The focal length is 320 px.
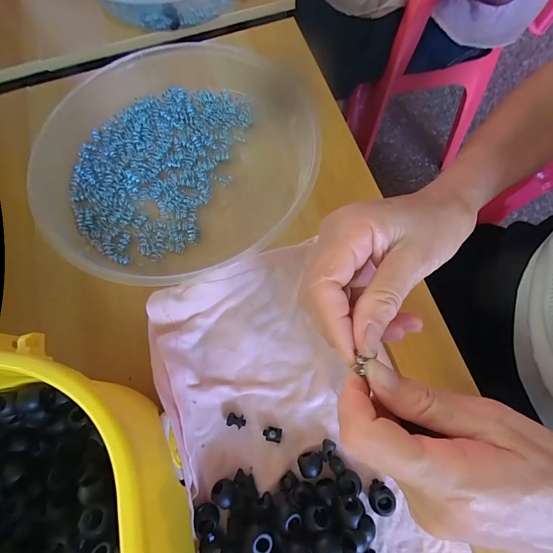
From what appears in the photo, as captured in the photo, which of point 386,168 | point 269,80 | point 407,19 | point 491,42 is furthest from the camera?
point 386,168

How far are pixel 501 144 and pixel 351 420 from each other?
0.742ft

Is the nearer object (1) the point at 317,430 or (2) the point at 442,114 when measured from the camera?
(1) the point at 317,430

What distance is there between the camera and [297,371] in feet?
0.75

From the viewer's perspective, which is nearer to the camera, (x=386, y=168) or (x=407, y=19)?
(x=407, y=19)

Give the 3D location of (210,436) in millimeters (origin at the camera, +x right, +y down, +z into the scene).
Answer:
(-44, 108, 215)

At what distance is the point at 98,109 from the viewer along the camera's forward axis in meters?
0.33

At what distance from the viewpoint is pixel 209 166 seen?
28.7 cm

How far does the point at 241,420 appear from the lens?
0.710 feet

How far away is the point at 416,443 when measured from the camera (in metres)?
0.13

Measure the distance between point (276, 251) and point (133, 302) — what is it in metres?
0.12

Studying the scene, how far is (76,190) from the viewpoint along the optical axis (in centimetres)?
28.8

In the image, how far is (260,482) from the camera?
0.677 ft

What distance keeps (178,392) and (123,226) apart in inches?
5.88

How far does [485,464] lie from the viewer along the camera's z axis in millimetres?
126

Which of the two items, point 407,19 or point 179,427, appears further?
point 407,19

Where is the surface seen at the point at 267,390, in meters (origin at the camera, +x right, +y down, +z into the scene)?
(-0.006, 0.080, 0.225)

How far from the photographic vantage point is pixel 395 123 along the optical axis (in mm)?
950

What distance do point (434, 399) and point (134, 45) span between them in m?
0.46

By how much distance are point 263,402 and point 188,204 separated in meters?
0.17

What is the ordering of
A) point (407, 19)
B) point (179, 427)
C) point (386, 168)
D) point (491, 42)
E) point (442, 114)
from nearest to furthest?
point (179, 427) < point (407, 19) < point (491, 42) < point (386, 168) < point (442, 114)

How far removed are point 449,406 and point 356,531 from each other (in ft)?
0.31

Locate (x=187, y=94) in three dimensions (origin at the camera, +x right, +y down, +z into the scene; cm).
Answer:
(-8.8, -18.1, 31.7)
